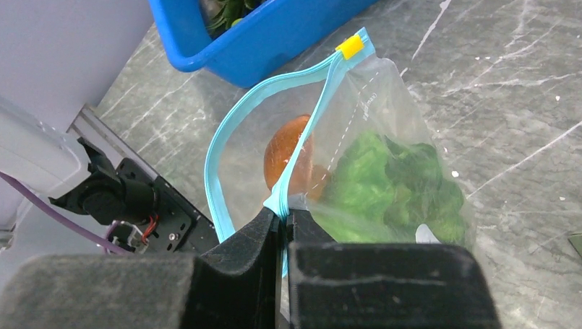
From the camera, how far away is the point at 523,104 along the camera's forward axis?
332 millimetres

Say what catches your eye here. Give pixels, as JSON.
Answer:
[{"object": "brown round fruit", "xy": [288, 155]}, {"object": "teal zipper", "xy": [215, 148]}]

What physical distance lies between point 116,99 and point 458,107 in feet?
1.954

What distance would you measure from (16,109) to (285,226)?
1.122ft

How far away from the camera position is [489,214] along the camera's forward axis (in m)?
0.319

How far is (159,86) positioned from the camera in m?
0.576

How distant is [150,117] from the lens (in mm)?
563

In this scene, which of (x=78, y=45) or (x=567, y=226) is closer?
(x=567, y=226)

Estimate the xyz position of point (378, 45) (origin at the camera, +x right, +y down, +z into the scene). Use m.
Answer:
(0.119, -0.161, 0.421)

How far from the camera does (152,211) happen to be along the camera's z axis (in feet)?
1.563

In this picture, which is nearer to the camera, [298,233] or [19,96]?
[298,233]

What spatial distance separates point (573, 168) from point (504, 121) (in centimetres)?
7.8

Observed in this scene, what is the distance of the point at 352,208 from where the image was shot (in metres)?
0.158

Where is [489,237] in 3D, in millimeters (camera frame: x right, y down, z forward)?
(203, 75, 314)

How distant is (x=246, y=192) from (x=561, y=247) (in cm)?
35.6

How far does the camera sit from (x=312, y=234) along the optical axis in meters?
0.093

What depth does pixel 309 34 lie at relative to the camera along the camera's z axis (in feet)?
1.421
